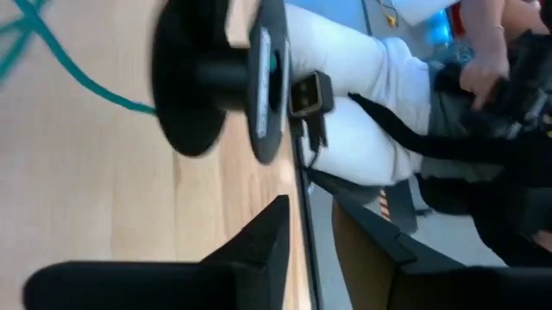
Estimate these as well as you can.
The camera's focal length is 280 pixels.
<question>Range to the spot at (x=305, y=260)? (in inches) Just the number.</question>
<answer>12.4</answer>
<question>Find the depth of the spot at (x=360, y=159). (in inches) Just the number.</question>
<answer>25.6</answer>
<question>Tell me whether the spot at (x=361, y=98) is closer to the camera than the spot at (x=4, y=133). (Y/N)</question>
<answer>N</answer>
